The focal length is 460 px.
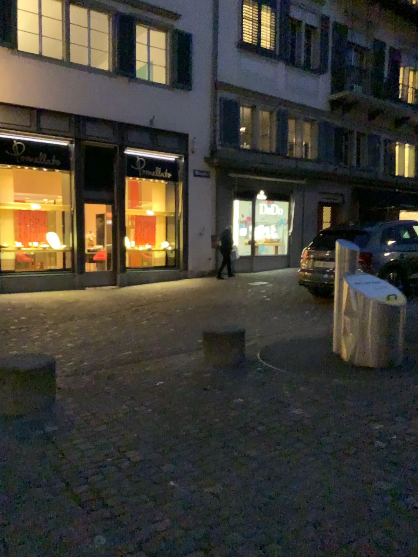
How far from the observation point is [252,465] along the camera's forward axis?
110 inches

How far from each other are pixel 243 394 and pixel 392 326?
1.80 m

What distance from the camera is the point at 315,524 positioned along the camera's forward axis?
2205 mm

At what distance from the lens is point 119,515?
233 cm

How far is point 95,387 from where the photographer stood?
14.5ft

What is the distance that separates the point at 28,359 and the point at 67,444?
120cm

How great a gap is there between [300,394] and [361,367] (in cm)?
101

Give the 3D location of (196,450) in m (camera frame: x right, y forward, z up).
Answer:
(-0.08, 3.03, -1.16)

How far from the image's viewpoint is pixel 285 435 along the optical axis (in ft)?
10.6

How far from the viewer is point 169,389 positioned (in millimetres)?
4320

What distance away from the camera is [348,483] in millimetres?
2551

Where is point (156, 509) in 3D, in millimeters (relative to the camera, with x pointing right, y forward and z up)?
(-263, 2373, -1211)

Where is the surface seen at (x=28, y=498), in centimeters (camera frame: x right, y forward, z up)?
(-98, 253, -123)

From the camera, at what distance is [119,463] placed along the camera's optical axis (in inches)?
114

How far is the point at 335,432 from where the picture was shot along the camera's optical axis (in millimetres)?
3221
